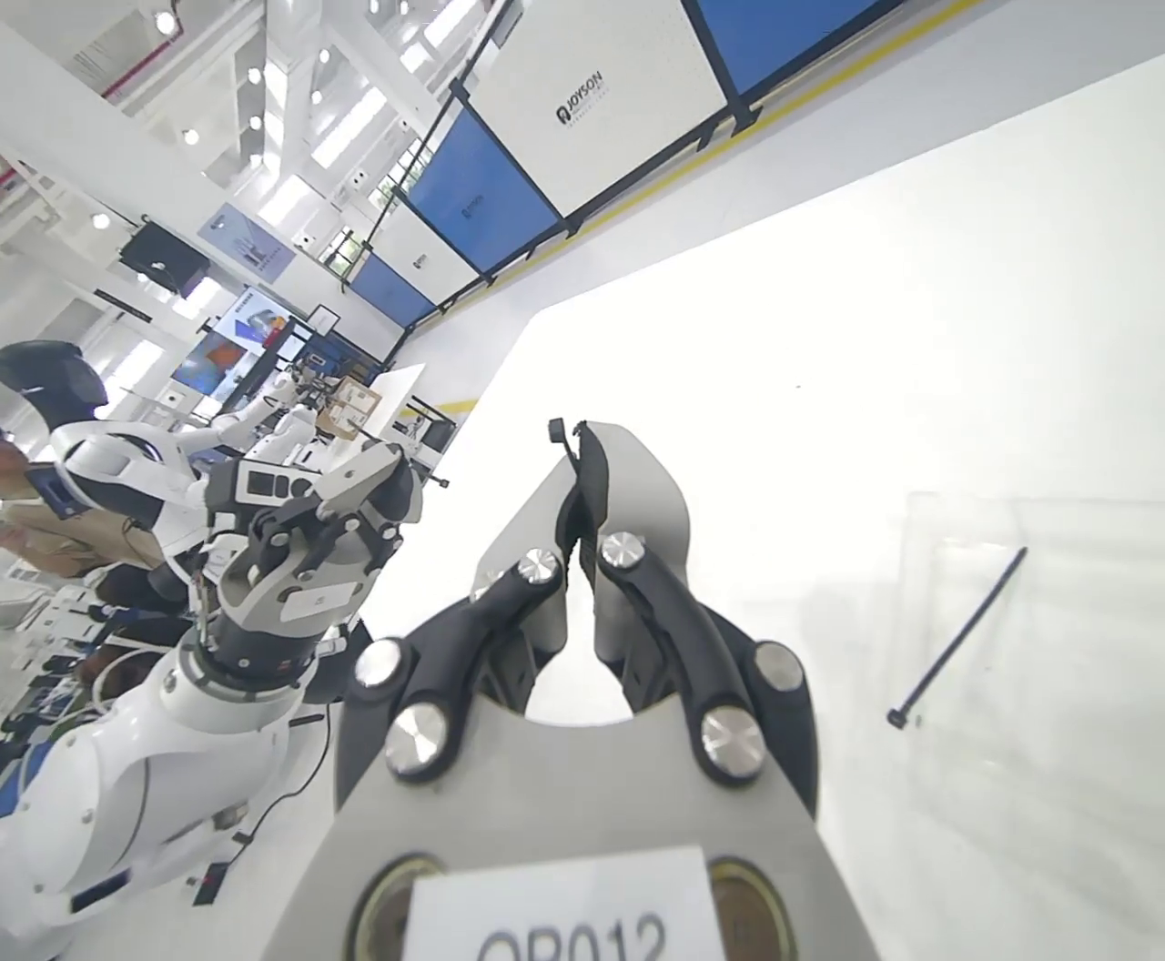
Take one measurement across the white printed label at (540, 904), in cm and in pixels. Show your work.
Physical size: about 3.3 cm
Edges: (410, 904), (713, 904)
Apparent size = 713 - 410 = 303 px
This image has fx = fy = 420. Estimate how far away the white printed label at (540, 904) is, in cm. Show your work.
Depth = focal length * physical size / apparent size = 420 * 3.3 / 303 = 4.6 cm
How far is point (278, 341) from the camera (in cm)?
346.6
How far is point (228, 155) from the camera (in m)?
4.221
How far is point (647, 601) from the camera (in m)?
0.077
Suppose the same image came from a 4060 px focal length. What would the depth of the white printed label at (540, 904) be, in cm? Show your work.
Depth = focal length * physical size / apparent size = 4060 * 3.3 / 303 = 44.2 cm
